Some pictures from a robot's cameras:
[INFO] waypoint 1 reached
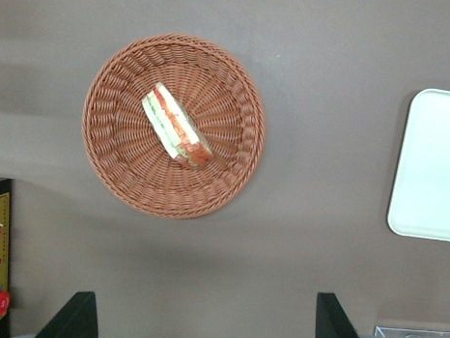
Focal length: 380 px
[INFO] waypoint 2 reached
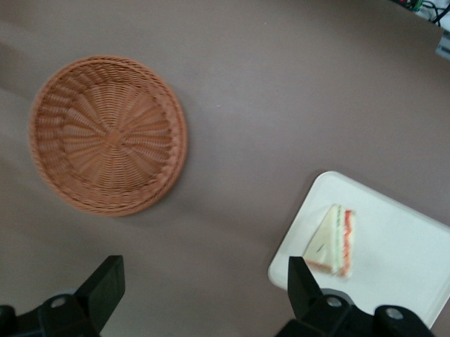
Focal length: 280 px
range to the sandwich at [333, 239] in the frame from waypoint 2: 58.0 cm
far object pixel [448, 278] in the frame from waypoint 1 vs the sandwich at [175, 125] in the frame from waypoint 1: Pixel [448, 278] in the frame from waypoint 1
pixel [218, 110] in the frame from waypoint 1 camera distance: 64.5 cm
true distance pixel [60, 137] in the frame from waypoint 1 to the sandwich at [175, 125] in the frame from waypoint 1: 23.5 cm
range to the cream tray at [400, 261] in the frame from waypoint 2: 58.5 cm
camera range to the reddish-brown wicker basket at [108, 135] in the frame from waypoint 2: 56.0 cm
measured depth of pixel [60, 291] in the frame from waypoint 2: 59.7 cm
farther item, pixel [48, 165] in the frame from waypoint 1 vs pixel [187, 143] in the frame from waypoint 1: Pixel [48, 165] in the frame from waypoint 1
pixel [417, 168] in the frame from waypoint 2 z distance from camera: 56.6 cm
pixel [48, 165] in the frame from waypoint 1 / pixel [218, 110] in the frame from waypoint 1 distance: 31.3 cm
